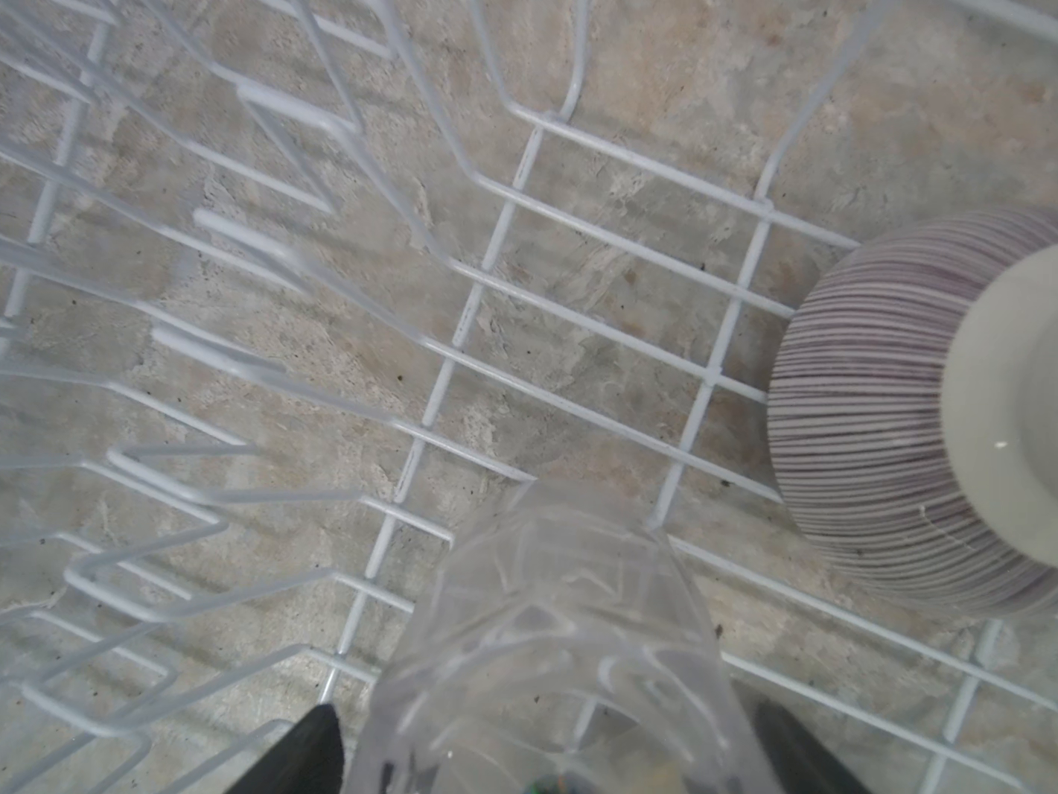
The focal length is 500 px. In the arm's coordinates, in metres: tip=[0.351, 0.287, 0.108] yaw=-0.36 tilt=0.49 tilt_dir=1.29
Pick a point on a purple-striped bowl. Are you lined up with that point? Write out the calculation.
Purple-striped bowl: at (876, 404)
Going straight down, the gripper lands at: (550, 596)
Gap right in the picture: about 0.082 m
Gap up in the picture: about 0.061 m
Picture right, in the arm's axes = (cos(yaw), sin(yaw)) = (cos(-0.36), sin(-0.36)) = (0.936, -0.352)
Picture up, in the arm's axes = (-sin(yaw), cos(yaw)) = (0.352, 0.936)
Move = gap right * picture right + gap up * picture up = 0.082 * (0.936, -0.352) + 0.061 * (0.352, 0.936) = (0.098, 0.028) m
New position = tip + move = (0.351, 0.287) + (0.098, 0.028) = (0.449, 0.315) m
Length of the move = sqrt(0.098^2 + 0.028^2) = 0.102 m
Lined up (within 0.02 m)? 0.102 >= 0.02, so no
